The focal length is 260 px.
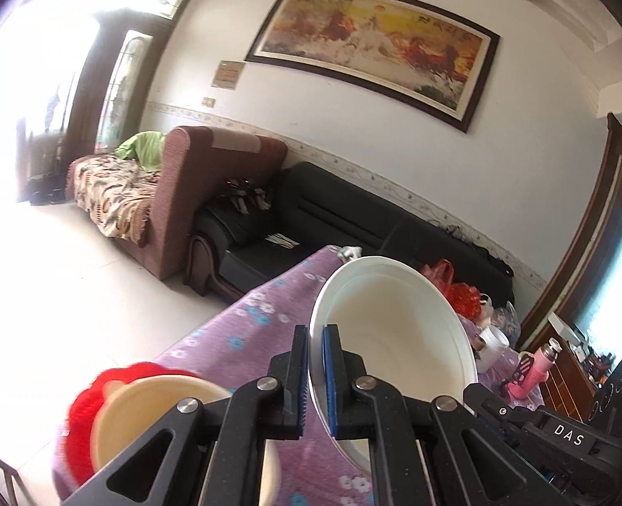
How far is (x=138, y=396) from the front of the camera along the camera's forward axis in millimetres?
149

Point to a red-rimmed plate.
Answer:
[80,427]

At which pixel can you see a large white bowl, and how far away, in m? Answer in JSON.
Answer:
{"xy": [394, 351], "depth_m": 0.177}

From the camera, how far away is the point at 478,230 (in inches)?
62.80

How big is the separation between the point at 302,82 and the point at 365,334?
210.8cm

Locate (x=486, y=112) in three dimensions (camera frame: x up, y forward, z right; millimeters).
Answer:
(1026, 1320, 1240)

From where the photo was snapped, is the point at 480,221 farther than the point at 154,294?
Yes

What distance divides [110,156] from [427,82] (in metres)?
2.808

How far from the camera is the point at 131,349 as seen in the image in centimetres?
93.8

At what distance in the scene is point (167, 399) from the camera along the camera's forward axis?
16.4cm

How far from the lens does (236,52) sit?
5.920 ft

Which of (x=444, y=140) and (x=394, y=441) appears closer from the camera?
(x=394, y=441)

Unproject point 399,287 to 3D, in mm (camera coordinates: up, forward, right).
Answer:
(-25, 182, 65)

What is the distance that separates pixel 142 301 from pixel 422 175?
1968 mm

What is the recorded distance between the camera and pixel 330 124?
5.799ft

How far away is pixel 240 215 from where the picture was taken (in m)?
1.382

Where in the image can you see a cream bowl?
(149, 418)

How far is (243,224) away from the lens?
1370mm

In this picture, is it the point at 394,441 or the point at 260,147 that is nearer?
the point at 394,441

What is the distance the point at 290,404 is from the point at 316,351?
3.9cm
